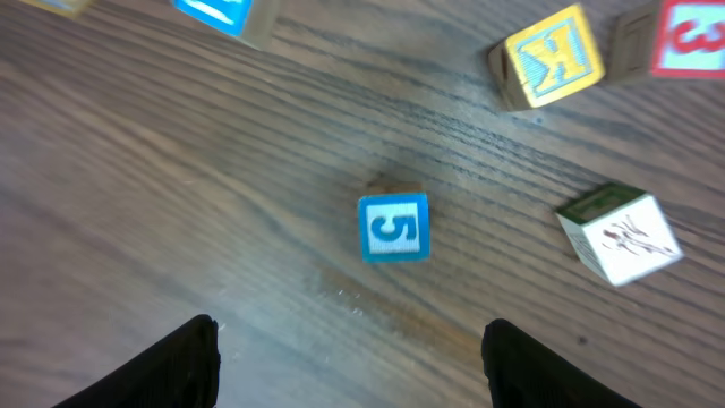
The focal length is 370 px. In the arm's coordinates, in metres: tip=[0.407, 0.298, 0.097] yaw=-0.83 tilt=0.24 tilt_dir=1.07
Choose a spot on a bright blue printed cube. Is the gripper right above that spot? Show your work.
Bright blue printed cube: at (393, 213)
Spot straight below the gripper: (372, 248)
Offset right in the picture ≈ 0.008 m
Offset up in the picture ≈ 0.017 m
Picture right, in the arm's axes = (cos(yaw), sin(yaw)) = (cos(-0.83), sin(-0.83)) = (0.675, -0.738)
Picture up, in the arm's axes = (-sin(yaw), cos(yaw)) = (0.738, 0.675)
Move = offset right * picture right + offset up * picture up = 0.008 * (0.675, -0.738) + 0.017 * (0.738, 0.675) = (0.018, 0.006) m
Target = tip + move = (0.407, 0.298) + (0.018, 0.006) = (0.425, 0.304) m
Length of the move = sqrt(0.018^2 + 0.006^2) = 0.019 m
Lined up (within 0.02 m)? 0.019 < 0.02, so yes
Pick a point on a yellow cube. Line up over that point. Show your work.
Yellow cube: at (545, 64)
Spot straight below the gripper: (372, 248)
Offset right in the picture ≈ 0.067 m
Offset up in the picture ≈ 0.079 m
Picture right, in the arm's axes = (cos(yaw), sin(yaw)) = (cos(-0.83), sin(-0.83)) = (0.675, -0.738)
Picture up, in the arm's axes = (-sin(yaw), cos(yaw)) = (0.738, 0.675)
Move = offset right * picture right + offset up * picture up = 0.067 * (0.675, -0.738) + 0.079 * (0.738, 0.675) = (0.104, 0.004) m
Target = tip + move = (0.407, 0.298) + (0.104, 0.004) = (0.511, 0.302) m
Length of the move = sqrt(0.104^2 + 0.004^2) = 0.104 m
Lined up before the move (within 0.02 m)? 0.104 >= 0.02, so no
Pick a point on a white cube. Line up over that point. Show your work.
White cube: at (615, 226)
Spot straight below the gripper: (372, 248)
Offset right in the picture ≈ 0.101 m
Offset up in the picture ≈ 0.014 m
Picture right, in the arm's axes = (cos(yaw), sin(yaw)) = (cos(-0.83), sin(-0.83)) = (0.675, -0.738)
Picture up, in the arm's axes = (-sin(yaw), cos(yaw)) = (0.738, 0.675)
Move = offset right * picture right + offset up * picture up = 0.101 * (0.675, -0.738) + 0.014 * (0.738, 0.675) = (0.079, -0.065) m
Target = tip + move = (0.407, 0.298) + (0.079, -0.065) = (0.486, 0.233) m
Length of the move = sqrt(0.079^2 + (-0.065)^2) = 0.102 m
Lined up before the move (within 0.02 m)? 0.102 >= 0.02, so no
